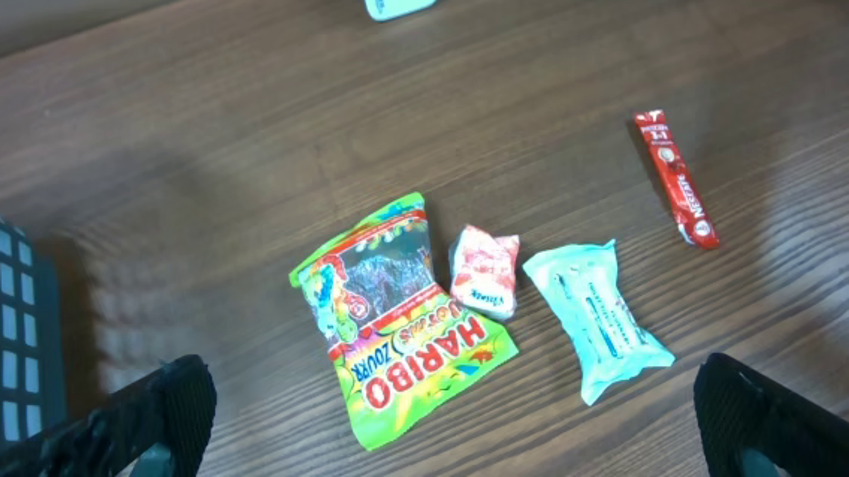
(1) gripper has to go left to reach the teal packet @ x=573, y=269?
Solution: No
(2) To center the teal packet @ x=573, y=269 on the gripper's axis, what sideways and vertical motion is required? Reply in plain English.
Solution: It's 3.8 inches right and 5.9 inches down in the gripper's frame.
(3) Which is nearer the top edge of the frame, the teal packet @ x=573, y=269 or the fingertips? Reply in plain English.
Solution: The teal packet @ x=573, y=269 is closer to the top edge than the fingertips.
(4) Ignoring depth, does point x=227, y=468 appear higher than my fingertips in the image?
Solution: No.
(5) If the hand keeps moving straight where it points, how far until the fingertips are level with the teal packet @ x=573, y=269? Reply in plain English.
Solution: 10.6 inches ahead.
